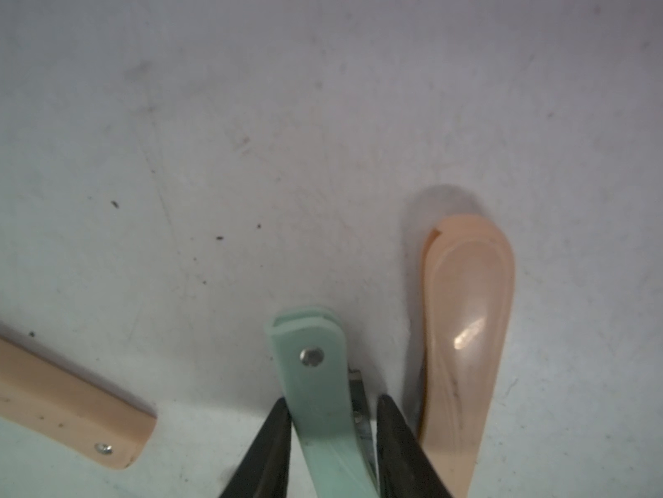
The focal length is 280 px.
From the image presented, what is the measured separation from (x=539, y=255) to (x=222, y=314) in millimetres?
88

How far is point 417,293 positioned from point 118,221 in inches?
3.21

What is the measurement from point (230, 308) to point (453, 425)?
0.072 m

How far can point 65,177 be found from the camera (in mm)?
66

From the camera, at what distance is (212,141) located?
0.064 m

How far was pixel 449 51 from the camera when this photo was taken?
0.059 metres

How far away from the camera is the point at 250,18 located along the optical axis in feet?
0.186

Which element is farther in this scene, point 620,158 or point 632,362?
point 632,362

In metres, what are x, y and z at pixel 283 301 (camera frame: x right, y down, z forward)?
(-0.014, 0.014, 0.079)

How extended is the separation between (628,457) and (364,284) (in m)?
0.115

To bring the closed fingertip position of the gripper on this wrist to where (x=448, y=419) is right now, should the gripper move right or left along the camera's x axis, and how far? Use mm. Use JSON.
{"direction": "right", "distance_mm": 38}

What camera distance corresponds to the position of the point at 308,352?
0.250 feet

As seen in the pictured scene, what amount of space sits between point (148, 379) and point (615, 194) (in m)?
0.139

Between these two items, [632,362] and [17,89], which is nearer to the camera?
[17,89]

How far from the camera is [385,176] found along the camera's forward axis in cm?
6.8

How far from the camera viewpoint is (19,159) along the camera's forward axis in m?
0.065

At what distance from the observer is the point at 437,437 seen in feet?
0.279

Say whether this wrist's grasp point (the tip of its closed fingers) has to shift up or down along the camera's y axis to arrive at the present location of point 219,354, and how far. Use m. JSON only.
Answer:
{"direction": "up", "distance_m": 0.020}

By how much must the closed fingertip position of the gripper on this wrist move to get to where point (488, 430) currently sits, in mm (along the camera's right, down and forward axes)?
(57, 7, 2)

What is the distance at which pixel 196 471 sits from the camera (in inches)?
4.04

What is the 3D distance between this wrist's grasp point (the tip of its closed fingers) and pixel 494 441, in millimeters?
61

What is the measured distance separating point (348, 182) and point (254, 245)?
29 mm

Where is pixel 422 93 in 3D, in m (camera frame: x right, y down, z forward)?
(0.020, -0.032, 0.062)

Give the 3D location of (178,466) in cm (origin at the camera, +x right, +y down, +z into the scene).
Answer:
(-5.7, 7.6, 10.2)
